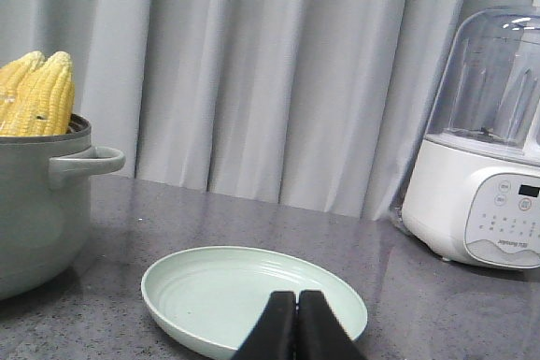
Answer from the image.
how much further forward from the gripper tips to the green plate
[a] 282 millimeters
[b] 552 millimeters
a
Tell me the sideways distance I'd have to cover to line up with the green plate.
[a] left 77 millimeters
[b] right 77 millimeters
a
